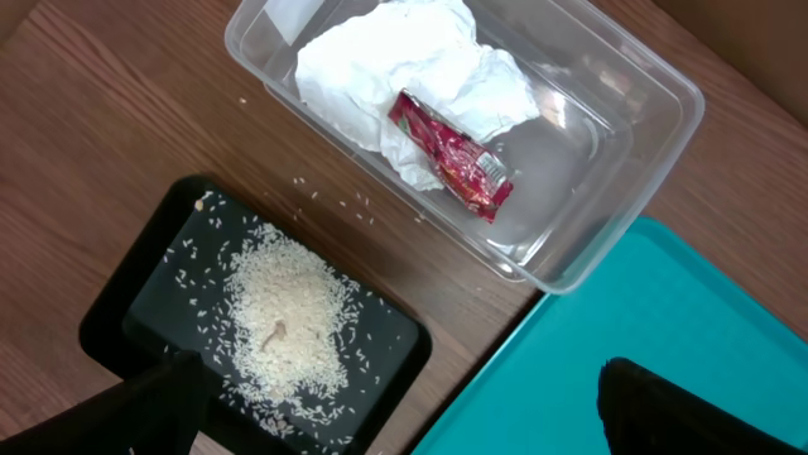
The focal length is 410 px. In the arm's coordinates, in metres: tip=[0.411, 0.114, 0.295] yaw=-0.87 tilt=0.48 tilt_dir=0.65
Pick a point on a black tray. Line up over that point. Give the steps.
Black tray: pixel (142, 321)
Where the gripper would land: (396, 271)
Gap right in the image ≈ -0.244 m
Gap up in the image ≈ -0.052 m
Image right, in the arm's axes = (cos(yaw), sin(yaw)) = (cos(-0.87), sin(-0.87)) = (0.645, -0.764)
Image up, in the arm's axes = (-sin(yaw), cos(yaw)) = (0.764, 0.645)
Move = gap right * image right + gap up * image up = -0.244 * (0.645, -0.764) + (-0.052) * (0.764, 0.645) = (-0.197, 0.153) m
Goal = tip + move = (0.411, 0.114) + (-0.197, 0.153) = (0.214, 0.267) m
Length of the move = sqrt((-0.197)^2 + 0.153^2) = 0.249 m
Already lined up (within 0.02 m)? 0.249 >= 0.02, so no
